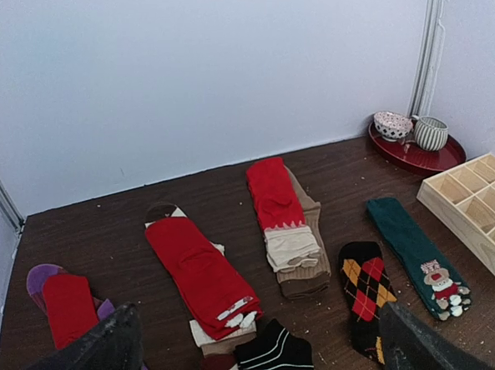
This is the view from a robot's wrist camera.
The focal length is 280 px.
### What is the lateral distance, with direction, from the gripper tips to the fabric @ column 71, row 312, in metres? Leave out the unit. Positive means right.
-0.277

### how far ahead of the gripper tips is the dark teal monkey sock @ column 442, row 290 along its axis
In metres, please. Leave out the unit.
0.186

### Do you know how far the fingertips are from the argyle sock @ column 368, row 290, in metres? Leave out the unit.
0.342

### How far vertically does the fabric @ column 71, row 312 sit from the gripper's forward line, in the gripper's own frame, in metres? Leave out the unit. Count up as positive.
-0.225

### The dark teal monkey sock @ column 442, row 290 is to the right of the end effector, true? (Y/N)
Y

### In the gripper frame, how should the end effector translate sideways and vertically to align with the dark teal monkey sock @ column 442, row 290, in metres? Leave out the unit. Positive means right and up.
[0.286, -0.222]

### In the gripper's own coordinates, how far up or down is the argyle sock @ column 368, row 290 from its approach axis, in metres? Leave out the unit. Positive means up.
-0.222

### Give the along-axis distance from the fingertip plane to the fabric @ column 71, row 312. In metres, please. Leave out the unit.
0.137

